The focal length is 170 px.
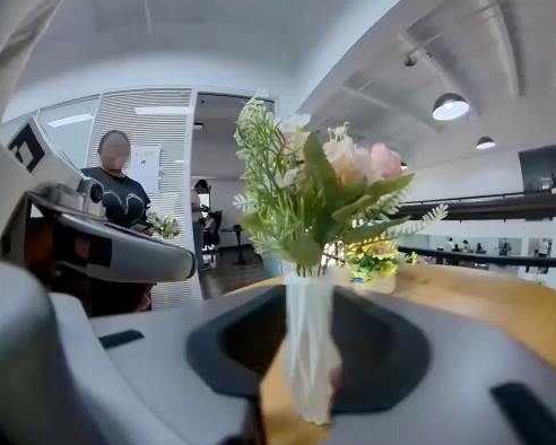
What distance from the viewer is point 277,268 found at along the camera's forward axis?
1992 millimetres

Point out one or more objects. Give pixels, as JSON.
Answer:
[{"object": "white vase", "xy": [311, 351]}]

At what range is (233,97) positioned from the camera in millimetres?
1662

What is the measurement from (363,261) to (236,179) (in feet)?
13.840

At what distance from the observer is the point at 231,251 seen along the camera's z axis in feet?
14.527

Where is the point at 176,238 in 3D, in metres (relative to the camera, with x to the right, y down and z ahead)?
(-0.929, 0.160, 1.509)

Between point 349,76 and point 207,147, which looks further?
point 207,147

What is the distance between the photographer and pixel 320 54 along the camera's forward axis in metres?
1.131

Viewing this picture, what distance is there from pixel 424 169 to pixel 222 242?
22.986ft

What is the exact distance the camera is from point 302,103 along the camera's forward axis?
1.520m

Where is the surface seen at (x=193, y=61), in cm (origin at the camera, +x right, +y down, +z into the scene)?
(-107.0, -179.7, 143.1)

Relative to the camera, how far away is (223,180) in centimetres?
416.5

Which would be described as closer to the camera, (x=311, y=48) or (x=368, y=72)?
(x=311, y=48)

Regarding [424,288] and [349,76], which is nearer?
[424,288]

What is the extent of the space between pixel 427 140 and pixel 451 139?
0.881m

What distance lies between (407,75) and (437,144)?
3373 millimetres

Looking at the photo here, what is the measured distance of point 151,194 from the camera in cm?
143.0

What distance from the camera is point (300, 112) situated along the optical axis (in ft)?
5.535
